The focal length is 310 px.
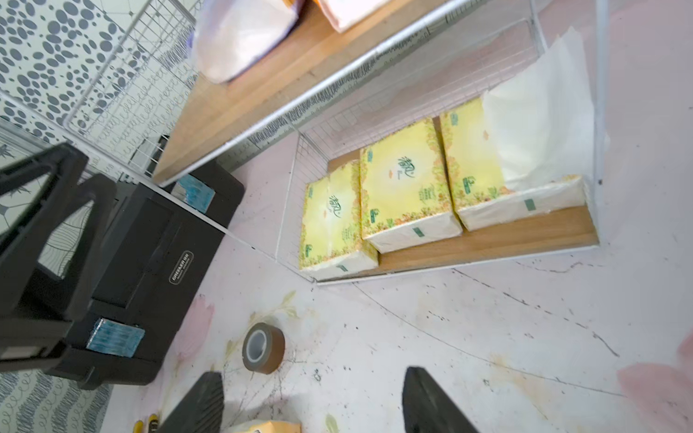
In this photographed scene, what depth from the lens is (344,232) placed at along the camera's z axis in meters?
0.363

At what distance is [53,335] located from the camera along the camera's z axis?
0.498 feet

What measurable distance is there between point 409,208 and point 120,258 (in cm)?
45.8

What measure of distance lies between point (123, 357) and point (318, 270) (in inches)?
15.21

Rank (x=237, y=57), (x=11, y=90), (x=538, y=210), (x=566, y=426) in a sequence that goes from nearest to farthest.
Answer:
(x=237, y=57), (x=566, y=426), (x=538, y=210), (x=11, y=90)

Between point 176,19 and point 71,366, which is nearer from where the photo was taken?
point 71,366

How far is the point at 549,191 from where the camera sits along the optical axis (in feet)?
0.887

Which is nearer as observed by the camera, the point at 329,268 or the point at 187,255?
the point at 329,268

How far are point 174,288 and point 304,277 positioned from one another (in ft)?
0.912

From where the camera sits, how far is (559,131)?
0.254m

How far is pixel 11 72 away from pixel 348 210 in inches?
27.73

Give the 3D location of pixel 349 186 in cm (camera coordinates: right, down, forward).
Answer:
(0.1, -3.5, 38.5)

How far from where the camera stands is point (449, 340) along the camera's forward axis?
1.031 ft

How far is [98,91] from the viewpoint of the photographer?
1.855 ft

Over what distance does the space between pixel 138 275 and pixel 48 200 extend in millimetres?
422

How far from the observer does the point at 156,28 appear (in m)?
0.491

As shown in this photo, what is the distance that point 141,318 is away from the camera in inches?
19.69

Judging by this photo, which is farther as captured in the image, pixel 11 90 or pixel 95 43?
pixel 11 90

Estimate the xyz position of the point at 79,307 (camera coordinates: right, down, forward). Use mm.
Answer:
(-155, 49, 164)

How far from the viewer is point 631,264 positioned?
0.271 metres

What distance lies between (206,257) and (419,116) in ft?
1.477

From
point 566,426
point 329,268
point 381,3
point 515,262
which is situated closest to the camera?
point 381,3

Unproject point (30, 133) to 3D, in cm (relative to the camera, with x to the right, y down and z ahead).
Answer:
(-72.3, -17.6, 62.2)
